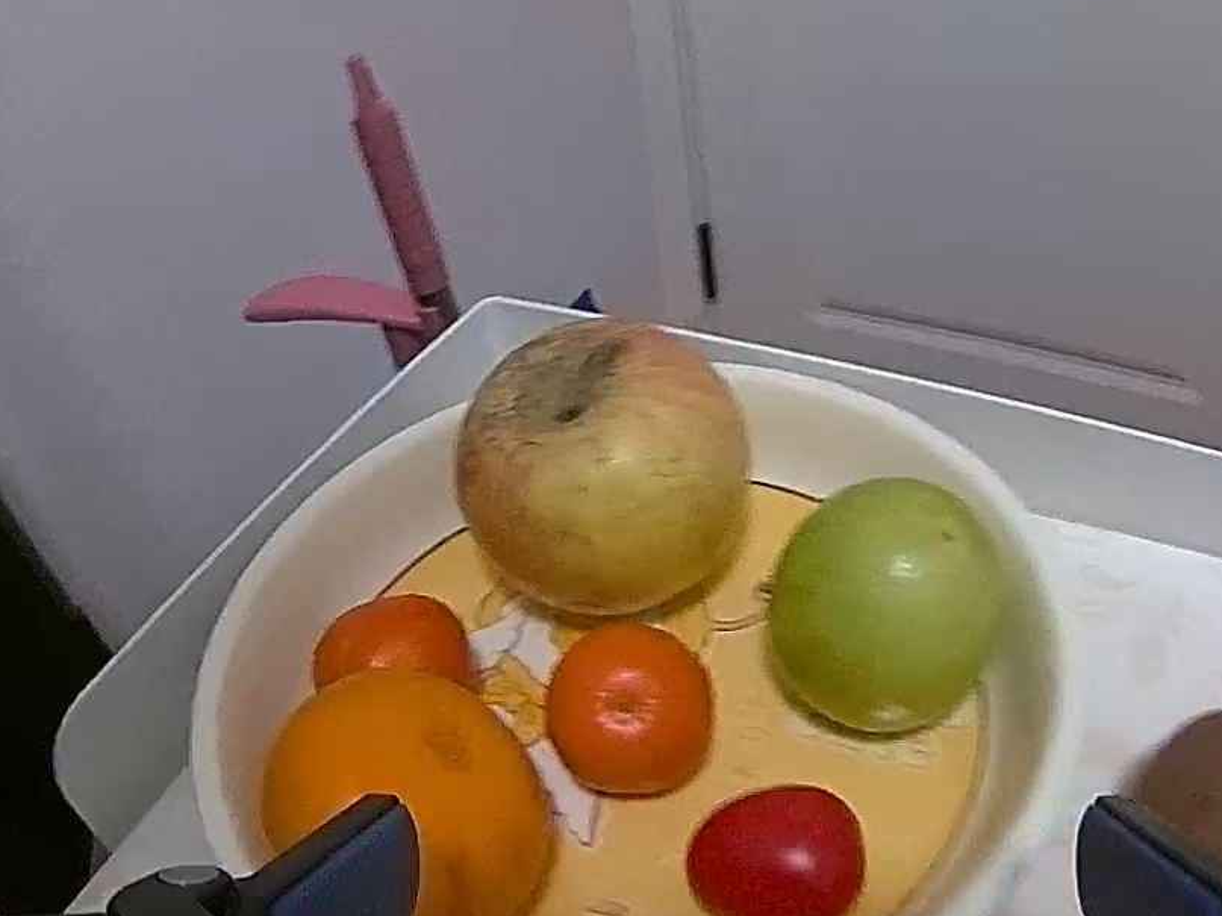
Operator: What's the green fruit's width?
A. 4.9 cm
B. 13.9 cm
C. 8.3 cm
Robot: A
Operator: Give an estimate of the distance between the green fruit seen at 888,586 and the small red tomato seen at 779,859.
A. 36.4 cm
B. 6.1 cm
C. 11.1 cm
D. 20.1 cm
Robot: B
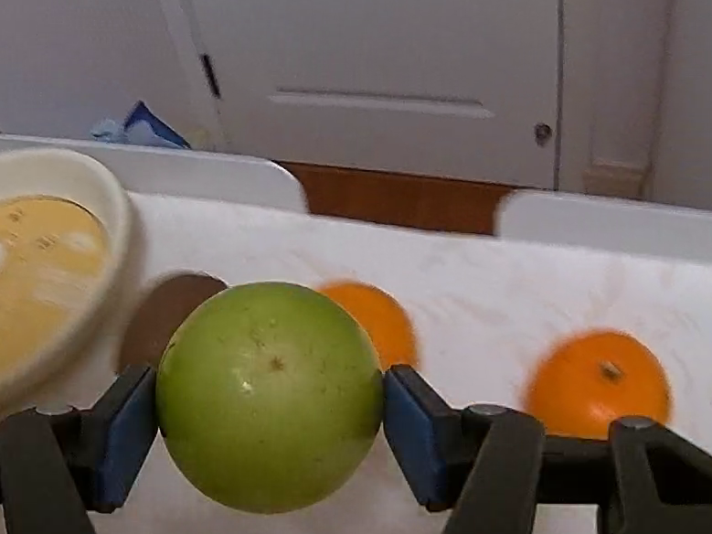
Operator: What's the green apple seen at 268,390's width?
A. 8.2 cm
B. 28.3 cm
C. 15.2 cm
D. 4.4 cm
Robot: D
